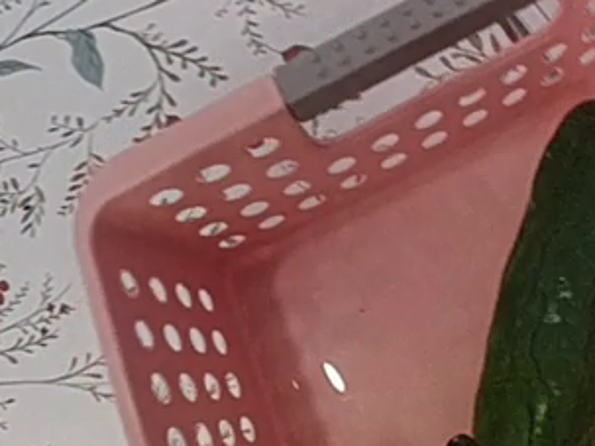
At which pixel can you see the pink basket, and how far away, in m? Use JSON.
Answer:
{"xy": [195, 382], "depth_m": 0.185}

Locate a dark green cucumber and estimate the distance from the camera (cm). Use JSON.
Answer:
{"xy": [558, 301], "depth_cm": 16.6}

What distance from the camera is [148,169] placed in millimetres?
165

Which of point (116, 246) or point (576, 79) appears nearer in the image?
point (116, 246)

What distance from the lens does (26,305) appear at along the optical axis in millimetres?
263

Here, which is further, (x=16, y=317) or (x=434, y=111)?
(x=16, y=317)

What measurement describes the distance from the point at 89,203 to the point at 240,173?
4.1 cm

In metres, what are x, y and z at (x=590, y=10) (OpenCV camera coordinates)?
(0.085, -0.057, 0.173)

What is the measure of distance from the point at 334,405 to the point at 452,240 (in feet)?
0.217

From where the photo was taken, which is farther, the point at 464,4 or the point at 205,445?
the point at 205,445

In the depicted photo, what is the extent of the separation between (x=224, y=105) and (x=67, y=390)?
148 mm

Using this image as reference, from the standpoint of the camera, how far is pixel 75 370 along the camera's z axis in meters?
0.250

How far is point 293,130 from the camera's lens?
0.169 metres

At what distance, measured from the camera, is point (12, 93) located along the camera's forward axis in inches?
11.49

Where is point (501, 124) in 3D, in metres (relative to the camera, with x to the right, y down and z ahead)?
(0.069, -0.031, 0.216)

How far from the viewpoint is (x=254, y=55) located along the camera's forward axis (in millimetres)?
260

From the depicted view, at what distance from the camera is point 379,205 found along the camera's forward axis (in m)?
0.226

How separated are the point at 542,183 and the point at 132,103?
6.65 inches

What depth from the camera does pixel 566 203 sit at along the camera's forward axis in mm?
176
